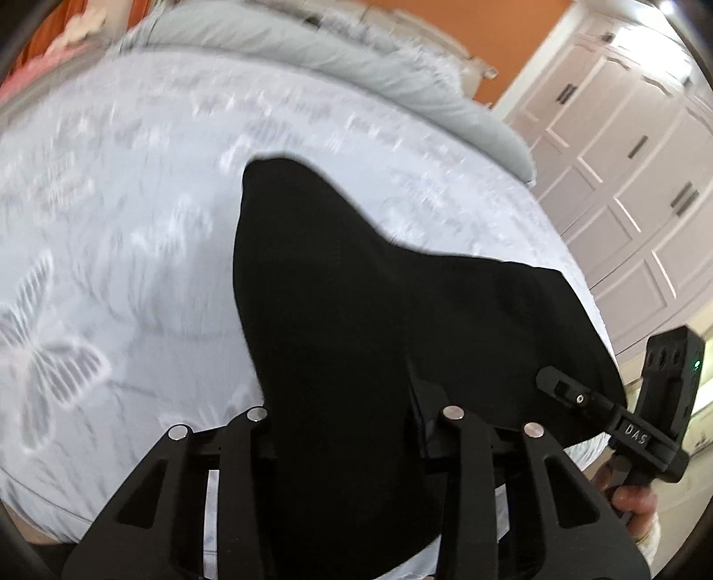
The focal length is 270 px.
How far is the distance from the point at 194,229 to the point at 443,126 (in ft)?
3.04

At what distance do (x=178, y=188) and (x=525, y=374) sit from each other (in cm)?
34.9

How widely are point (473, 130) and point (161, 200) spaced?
39.56 inches

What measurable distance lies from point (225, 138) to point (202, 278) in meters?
0.23

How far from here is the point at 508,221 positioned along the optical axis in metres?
0.56

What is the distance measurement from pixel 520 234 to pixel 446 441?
0.64m

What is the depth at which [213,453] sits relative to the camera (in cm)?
6.2

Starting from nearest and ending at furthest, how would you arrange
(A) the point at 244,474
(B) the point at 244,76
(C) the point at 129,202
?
(A) the point at 244,474
(C) the point at 129,202
(B) the point at 244,76

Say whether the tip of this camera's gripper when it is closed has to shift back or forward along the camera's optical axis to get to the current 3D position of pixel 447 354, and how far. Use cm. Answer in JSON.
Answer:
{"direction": "forward", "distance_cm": 3.3}

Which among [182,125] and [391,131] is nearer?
[182,125]

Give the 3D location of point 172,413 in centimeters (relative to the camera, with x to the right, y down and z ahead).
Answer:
(-11.6, 7.8, 13.2)

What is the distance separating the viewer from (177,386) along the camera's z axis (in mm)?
144

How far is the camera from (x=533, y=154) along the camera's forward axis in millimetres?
1579

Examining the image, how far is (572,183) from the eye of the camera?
1265 mm

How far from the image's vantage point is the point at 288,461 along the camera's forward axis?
0.216ft

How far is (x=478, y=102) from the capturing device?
5.504 feet

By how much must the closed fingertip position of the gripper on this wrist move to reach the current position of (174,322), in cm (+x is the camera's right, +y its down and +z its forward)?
(-12.9, -1.1, 3.4)

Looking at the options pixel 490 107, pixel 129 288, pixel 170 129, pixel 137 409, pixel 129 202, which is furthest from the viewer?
pixel 490 107

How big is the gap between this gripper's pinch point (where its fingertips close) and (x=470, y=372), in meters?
0.08

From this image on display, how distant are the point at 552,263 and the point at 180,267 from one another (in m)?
0.77

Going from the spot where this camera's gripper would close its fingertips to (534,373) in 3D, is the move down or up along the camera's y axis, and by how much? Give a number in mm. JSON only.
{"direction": "down", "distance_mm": 24}

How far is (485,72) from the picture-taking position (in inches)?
59.45

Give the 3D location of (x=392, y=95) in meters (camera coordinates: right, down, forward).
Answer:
(0.126, -0.647, 0.744)

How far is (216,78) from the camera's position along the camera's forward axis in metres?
0.42

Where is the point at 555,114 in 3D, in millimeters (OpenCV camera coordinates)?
(1527, -1338, 1342)

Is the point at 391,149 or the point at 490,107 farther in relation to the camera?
the point at 490,107

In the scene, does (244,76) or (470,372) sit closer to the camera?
(470,372)
